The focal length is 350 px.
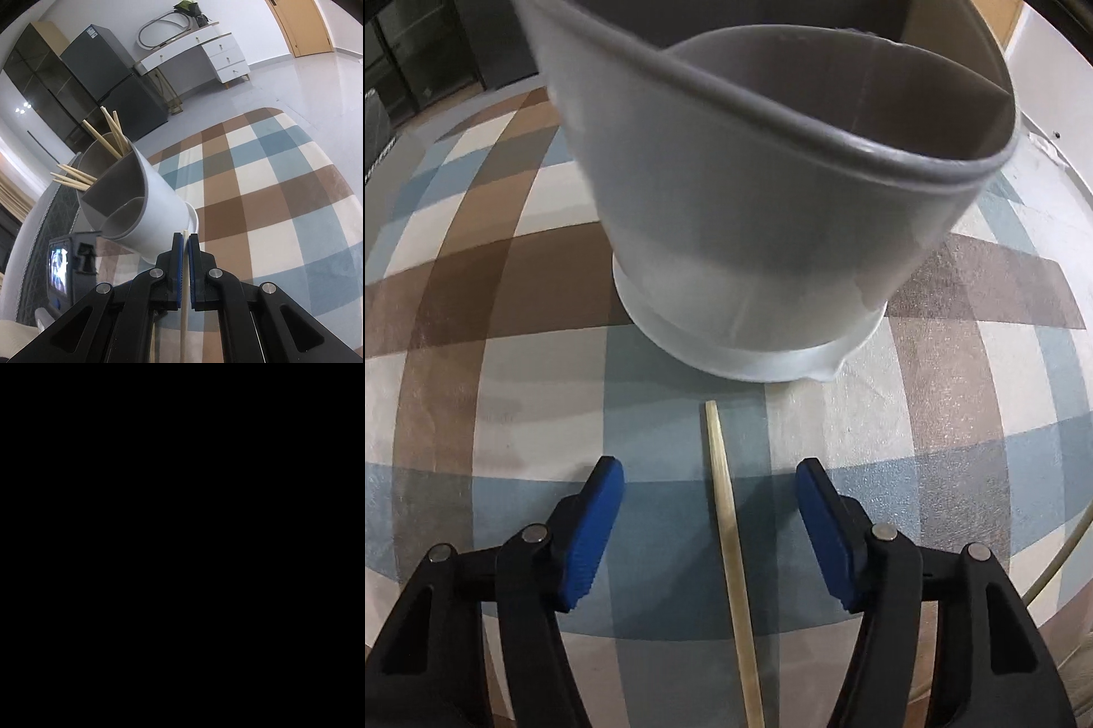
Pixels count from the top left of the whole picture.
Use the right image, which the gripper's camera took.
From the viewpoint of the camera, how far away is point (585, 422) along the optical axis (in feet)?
0.406

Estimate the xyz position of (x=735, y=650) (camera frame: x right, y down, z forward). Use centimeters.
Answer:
(0.4, 10.6, 9.6)

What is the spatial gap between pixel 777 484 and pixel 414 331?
20.3 centimetres

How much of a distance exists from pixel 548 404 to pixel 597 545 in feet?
0.221

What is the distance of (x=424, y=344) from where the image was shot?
0.130 metres

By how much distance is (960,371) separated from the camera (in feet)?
0.468

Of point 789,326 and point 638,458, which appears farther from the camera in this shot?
point 638,458

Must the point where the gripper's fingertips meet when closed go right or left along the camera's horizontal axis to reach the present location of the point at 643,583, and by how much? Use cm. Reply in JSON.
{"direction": "left", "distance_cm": 2.1}

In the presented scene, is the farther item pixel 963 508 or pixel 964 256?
pixel 964 256

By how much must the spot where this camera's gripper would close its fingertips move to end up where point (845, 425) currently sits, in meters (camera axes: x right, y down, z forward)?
(0.055, -0.018, 0.002)

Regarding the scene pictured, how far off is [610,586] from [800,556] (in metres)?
0.071

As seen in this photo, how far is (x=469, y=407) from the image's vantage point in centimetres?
12.1

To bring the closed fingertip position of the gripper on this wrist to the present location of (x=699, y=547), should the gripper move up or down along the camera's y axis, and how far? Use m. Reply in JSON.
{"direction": "down", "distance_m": 0.024}

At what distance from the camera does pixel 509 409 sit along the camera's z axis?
123 mm

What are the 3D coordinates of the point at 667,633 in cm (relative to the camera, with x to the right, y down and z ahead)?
(-2.1, 9.9, 9.7)

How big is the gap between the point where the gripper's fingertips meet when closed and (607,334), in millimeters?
69

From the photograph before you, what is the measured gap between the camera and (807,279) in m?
0.065

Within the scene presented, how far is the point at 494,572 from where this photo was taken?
0.057m

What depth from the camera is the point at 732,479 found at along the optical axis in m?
0.120

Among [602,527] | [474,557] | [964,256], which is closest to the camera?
[474,557]

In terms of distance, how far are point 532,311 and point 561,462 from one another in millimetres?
71

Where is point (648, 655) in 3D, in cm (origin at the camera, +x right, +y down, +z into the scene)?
(-2.9, 10.9, 9.3)

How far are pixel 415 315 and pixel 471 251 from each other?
0.167 feet

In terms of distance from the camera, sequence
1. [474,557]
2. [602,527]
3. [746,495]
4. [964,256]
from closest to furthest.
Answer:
[474,557], [602,527], [746,495], [964,256]

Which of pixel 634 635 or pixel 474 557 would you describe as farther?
pixel 634 635

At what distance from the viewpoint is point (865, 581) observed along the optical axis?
61mm

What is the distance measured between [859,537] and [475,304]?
18.9 centimetres
